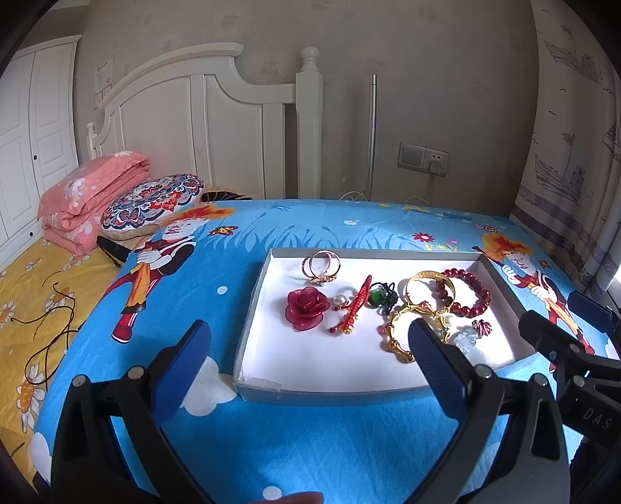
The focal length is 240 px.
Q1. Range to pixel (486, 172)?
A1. 630 millimetres

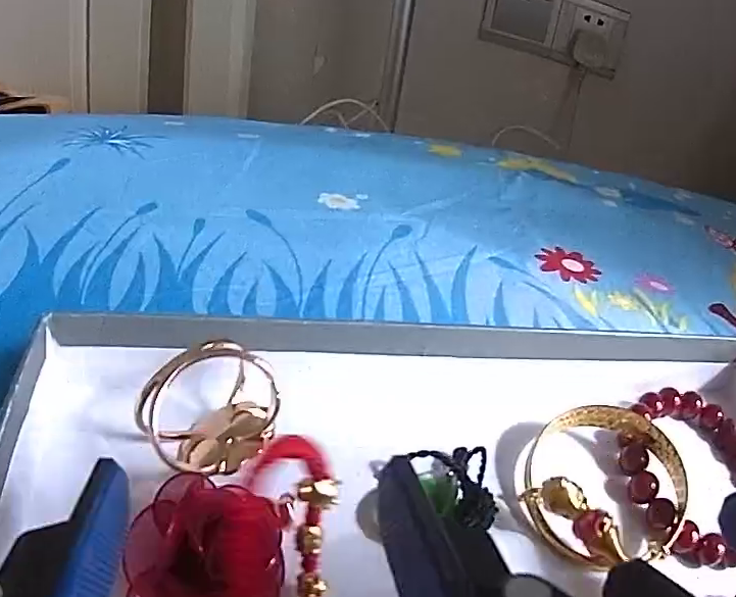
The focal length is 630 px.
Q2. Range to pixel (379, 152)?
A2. 384 millimetres

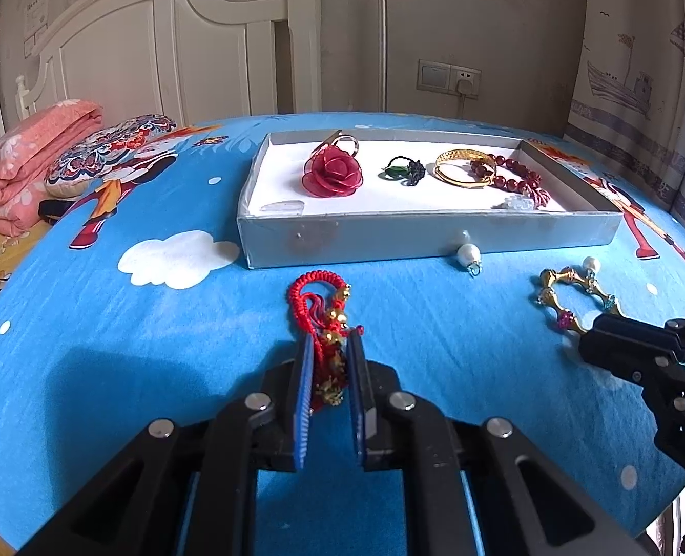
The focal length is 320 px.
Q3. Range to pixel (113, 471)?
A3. 48 millimetres

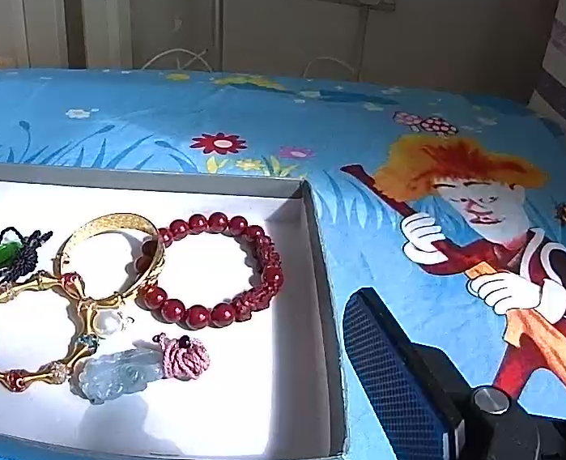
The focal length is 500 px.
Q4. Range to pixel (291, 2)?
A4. 727 millimetres

